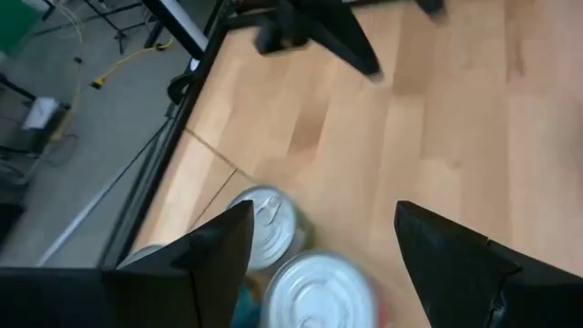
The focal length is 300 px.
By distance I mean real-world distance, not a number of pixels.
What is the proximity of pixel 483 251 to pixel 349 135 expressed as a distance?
365 mm

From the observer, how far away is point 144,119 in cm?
232.0

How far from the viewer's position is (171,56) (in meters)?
2.598

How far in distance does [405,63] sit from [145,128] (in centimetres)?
224.7

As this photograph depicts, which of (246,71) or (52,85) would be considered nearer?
(246,71)

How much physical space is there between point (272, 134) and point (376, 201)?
0.204m

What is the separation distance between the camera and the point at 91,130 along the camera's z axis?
101.07 inches

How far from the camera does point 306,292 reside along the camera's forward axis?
0.218m

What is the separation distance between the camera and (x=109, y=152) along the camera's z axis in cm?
231.4

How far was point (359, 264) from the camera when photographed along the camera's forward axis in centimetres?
30.1

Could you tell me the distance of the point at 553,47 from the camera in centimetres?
36.7

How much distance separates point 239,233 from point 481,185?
1.076 feet

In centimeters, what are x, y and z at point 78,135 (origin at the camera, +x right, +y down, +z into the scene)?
(-193.6, -28.9, 261.9)

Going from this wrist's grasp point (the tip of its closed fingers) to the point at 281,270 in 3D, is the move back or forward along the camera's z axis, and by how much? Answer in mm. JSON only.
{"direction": "forward", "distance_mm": 123}

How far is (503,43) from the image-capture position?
0.395 metres

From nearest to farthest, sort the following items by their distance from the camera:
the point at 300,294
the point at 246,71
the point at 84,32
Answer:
the point at 300,294
the point at 246,71
the point at 84,32

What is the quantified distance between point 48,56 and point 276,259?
15.868ft

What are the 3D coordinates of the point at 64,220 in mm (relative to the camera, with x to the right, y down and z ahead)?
(-1701, 395, 2153)

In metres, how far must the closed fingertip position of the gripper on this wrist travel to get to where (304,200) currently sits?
0.299

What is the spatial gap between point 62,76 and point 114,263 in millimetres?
3836

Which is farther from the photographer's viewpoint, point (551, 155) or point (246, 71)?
point (246, 71)

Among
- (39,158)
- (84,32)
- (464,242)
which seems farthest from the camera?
(84,32)

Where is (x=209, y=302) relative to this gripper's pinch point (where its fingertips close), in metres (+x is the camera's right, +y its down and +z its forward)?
(-0.031, 0.014, -0.037)

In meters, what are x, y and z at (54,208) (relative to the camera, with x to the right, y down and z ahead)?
(-1.876, 0.318, 2.276)

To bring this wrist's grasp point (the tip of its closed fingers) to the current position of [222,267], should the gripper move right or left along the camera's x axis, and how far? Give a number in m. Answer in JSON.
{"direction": "left", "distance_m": 0.030}

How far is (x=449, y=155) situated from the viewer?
0.358m

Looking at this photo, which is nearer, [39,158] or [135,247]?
[135,247]
